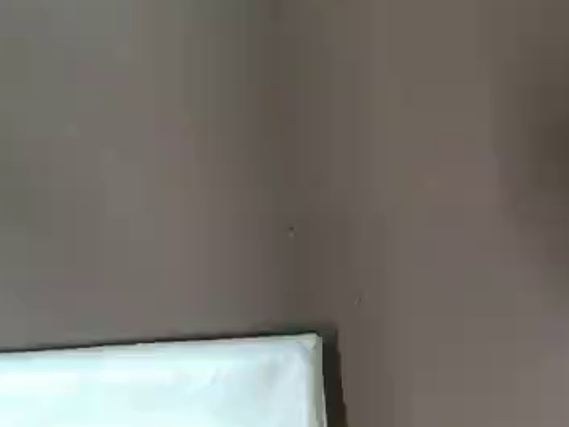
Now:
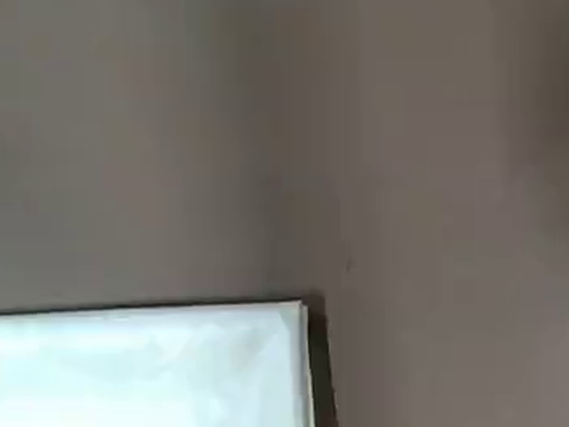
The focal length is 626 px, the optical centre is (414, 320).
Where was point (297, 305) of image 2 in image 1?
[313, 337]
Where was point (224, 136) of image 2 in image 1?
[249, 188]
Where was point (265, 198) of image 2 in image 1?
[284, 243]
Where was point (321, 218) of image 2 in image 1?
[334, 260]
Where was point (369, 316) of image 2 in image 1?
[378, 348]
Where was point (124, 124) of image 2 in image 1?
[161, 180]
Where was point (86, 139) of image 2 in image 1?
[126, 193]
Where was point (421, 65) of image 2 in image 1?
[422, 125]
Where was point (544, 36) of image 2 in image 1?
[529, 99]
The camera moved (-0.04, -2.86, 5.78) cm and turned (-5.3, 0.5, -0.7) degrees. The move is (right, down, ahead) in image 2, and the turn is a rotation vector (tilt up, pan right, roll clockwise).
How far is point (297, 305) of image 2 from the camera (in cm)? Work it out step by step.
Match in image 1: (313, 337)
Lens distortion: small
Without the rotation = (313, 337) rotated by (5.3, -0.5, 0.7) degrees = (307, 278)
Parallax in y = 278 - 305 = -27 px
Pixels from centre = 278 - 320 = -42 px
Depth = (focal length * move down - pixels from centre * move ahead) / parallax = (626 * (-2.86) - (-42) * 5.78) / (-27) = (-1790.36 - (-242.76)) / (-27) = -1547.6 / (-27) = 57.3 cm
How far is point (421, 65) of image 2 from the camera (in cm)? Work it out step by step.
Match in image 1: (422, 125)
Lens distortion: small
Without the rotation = (422, 125) rotated by (5.3, -0.5, 0.7) degrees = (420, 60)
Parallax in y = 60 - 65 = -5 px, too small to triangulate
Estimated depth ≈ 54.7 cm
